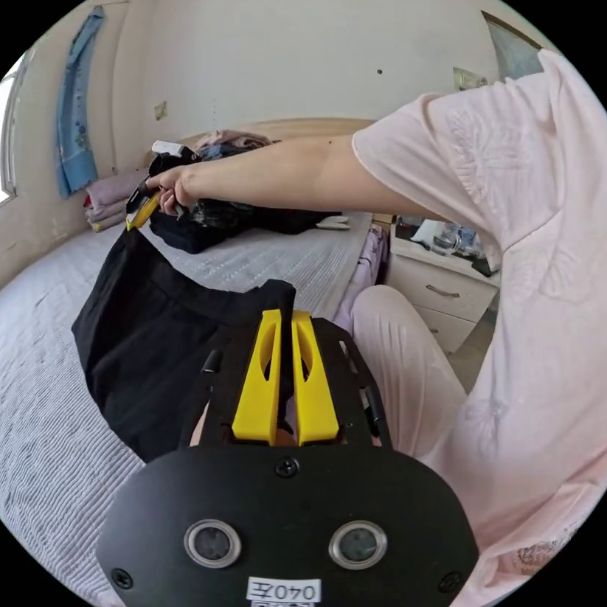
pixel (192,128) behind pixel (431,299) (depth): 0.258 meters.
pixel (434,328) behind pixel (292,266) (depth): 0.321 meters.
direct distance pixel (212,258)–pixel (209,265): 0.049 meters.
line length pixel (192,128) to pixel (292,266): 1.579 meters.
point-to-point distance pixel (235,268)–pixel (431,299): 0.848 meters.
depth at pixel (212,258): 0.668 meters.
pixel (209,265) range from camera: 0.630 meters.
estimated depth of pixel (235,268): 0.620 meters.
